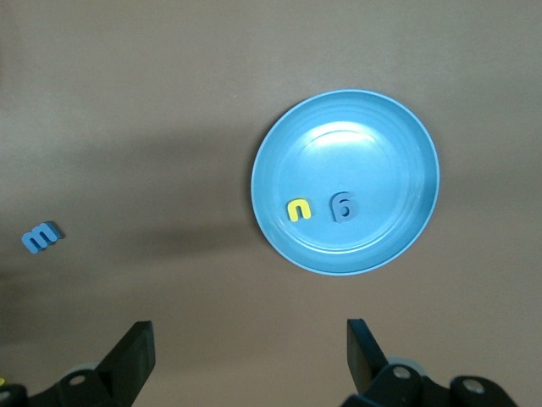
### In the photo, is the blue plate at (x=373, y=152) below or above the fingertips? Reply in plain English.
In the photo, the blue plate at (x=373, y=152) is above the fingertips.

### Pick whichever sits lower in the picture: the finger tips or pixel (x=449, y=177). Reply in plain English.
The finger tips are lower in the picture.

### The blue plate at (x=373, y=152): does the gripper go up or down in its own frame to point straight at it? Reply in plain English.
Shift up.

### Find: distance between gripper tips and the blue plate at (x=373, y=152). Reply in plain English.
My estimate: 251 millimetres.

